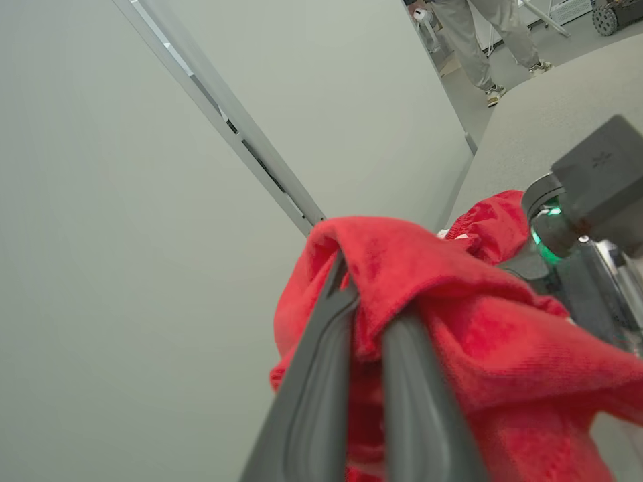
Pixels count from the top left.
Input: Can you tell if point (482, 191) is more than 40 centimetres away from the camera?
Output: yes
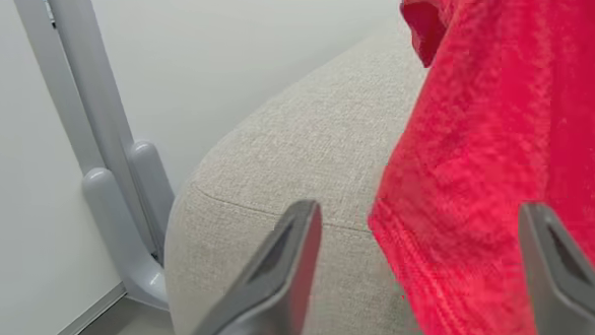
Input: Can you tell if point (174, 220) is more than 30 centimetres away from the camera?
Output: yes
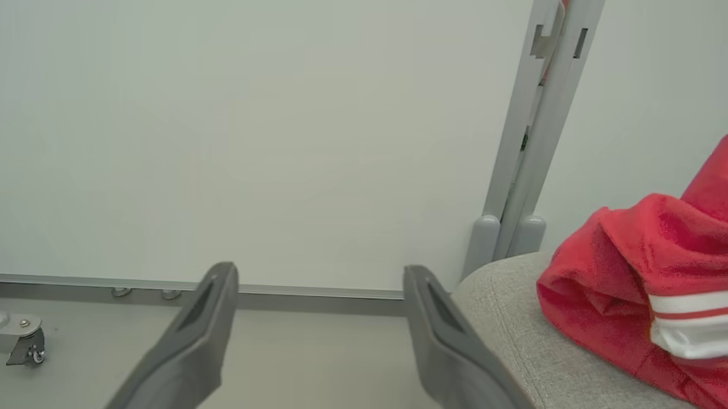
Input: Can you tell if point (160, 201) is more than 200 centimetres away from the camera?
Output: no
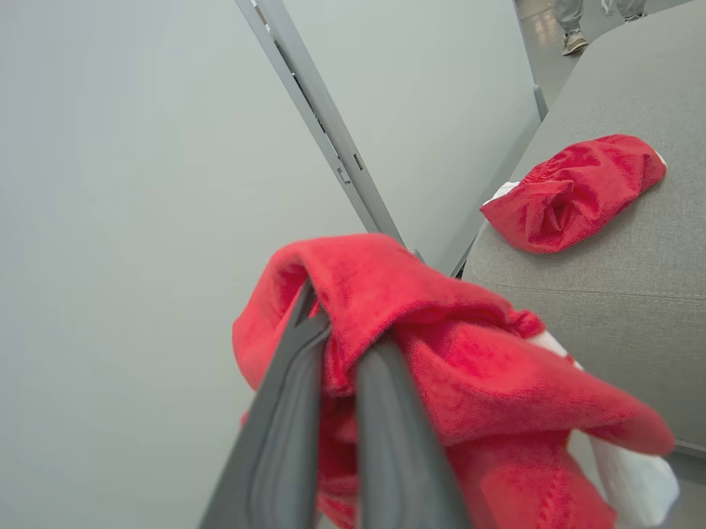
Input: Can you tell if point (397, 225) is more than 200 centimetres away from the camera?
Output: no
